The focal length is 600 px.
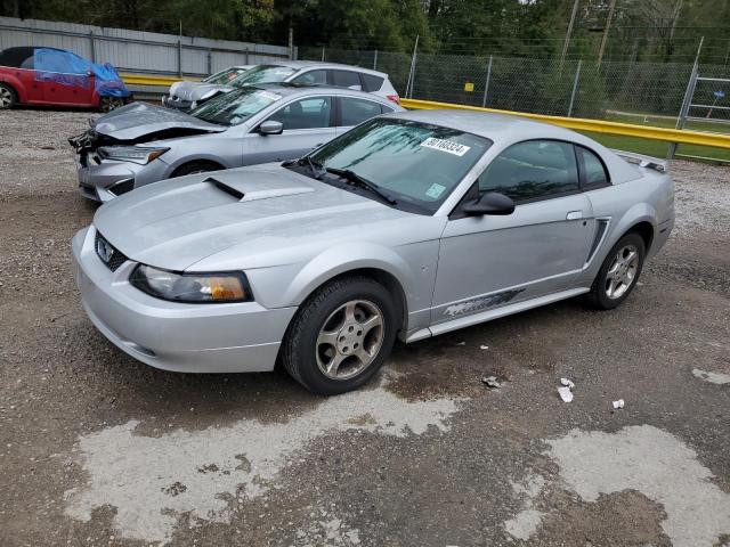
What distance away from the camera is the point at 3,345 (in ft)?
12.1

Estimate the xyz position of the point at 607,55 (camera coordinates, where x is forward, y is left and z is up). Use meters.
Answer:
(37.44, -15.22, 13.72)

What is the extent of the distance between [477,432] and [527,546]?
0.81m

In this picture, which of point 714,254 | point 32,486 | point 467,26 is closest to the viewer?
point 32,486

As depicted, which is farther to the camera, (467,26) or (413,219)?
(467,26)

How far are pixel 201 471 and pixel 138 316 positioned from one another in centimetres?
80

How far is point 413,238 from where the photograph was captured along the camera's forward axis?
3.48m

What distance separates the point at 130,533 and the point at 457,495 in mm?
1444

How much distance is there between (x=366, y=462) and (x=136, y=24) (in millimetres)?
30099

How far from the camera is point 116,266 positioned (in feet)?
10.6

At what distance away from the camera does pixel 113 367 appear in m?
3.55

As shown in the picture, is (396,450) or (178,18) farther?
(178,18)

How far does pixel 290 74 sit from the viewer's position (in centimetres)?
998

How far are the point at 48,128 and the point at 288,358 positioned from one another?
10.9 metres

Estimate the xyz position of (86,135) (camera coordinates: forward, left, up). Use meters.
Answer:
(6.52, 3.05, 1.52)

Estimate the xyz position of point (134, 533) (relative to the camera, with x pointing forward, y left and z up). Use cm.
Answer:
(242, 94, -106)

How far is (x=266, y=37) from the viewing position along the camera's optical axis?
27.9 m

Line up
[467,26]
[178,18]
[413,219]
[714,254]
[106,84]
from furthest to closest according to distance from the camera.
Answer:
[467,26] → [178,18] → [106,84] → [714,254] → [413,219]

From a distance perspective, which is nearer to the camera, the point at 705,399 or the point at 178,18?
the point at 705,399

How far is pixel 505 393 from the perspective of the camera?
147 inches

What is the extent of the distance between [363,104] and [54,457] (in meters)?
5.59

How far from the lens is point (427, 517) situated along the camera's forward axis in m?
2.65

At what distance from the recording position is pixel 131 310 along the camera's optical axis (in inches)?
116
